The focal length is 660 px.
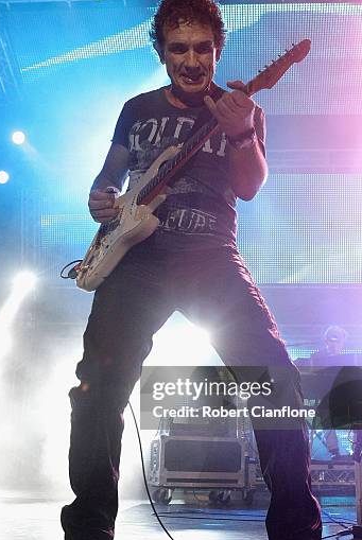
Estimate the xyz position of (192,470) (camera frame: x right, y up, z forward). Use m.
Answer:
(0.12, -2.10, 6.89)

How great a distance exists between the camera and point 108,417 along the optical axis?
210 centimetres

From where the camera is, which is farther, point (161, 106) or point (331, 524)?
point (331, 524)

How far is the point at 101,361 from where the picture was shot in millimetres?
2122

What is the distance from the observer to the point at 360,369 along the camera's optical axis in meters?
3.85

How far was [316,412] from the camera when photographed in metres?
4.75

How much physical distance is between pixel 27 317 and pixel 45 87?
3415 millimetres

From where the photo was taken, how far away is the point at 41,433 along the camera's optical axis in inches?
392

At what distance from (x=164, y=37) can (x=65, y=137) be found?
20.3 ft

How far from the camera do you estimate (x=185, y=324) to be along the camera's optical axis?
9.56 metres

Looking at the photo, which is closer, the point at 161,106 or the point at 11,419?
the point at 161,106

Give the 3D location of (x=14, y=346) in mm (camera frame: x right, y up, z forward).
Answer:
(-2460, -1129, 9782)

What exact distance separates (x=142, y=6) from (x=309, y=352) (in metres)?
4.94

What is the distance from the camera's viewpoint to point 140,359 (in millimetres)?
2211

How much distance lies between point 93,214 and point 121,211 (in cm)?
12

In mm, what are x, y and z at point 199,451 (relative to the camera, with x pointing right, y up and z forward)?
(192, -1928, 6983)

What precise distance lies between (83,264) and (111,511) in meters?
0.89

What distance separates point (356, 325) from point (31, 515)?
209 inches

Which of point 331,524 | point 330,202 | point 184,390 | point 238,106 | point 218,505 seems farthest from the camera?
point 330,202

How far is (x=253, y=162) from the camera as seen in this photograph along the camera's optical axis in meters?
2.24

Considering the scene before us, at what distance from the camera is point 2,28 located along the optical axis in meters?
6.88

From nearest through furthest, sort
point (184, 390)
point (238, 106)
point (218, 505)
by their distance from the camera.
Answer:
point (238, 106), point (184, 390), point (218, 505)

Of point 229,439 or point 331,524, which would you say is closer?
point 331,524
